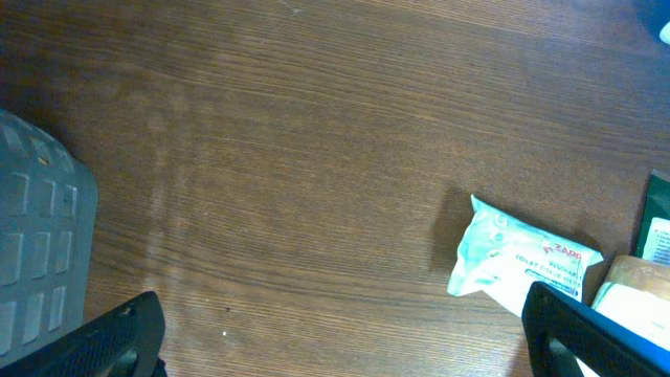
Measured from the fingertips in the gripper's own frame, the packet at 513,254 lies 13.9 centimeters right, 8.9 centimeters down and 14.3 centimeters forward.
